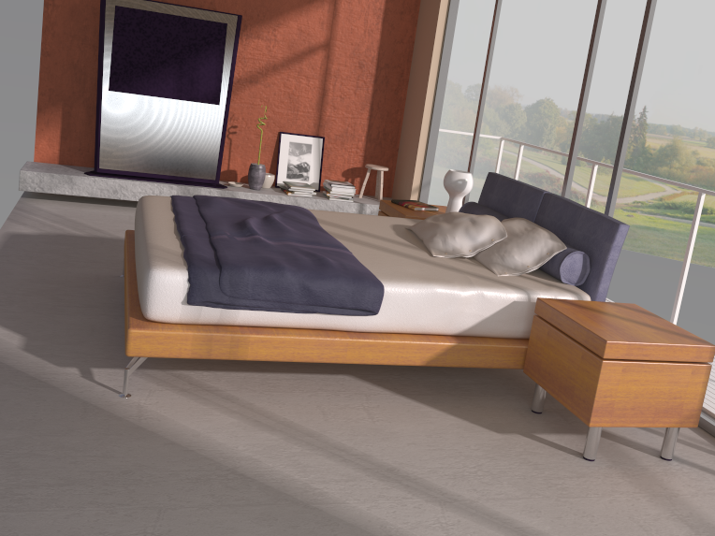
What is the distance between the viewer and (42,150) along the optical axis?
772 centimetres

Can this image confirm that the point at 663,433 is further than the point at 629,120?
No

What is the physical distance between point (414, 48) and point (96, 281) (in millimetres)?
4473

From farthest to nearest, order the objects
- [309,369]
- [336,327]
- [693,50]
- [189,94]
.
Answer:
[693,50] → [189,94] → [309,369] → [336,327]

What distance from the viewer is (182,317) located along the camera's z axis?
3.66 m

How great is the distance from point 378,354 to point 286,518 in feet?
3.91

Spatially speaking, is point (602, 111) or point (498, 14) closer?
point (498, 14)

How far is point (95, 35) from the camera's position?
7586mm

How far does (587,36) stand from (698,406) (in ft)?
70.5

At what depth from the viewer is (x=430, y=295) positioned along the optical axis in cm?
395

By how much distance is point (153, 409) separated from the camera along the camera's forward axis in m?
3.54

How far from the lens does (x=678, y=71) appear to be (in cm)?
2242

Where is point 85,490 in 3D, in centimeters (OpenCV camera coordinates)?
(-91, 75, 285)

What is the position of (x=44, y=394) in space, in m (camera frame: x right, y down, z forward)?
(-1.31, 0.53, 3.54)

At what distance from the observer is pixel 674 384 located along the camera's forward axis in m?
3.57

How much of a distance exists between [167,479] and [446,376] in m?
1.84

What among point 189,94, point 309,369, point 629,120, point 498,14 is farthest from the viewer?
point 189,94

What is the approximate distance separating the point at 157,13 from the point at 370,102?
2.25m

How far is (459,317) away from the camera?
4024 mm

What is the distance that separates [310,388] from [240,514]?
3.96 ft

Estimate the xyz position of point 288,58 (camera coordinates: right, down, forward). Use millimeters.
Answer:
(-671, -2048, 8085)

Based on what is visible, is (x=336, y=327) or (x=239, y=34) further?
(x=239, y=34)

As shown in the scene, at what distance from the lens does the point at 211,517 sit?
278 cm
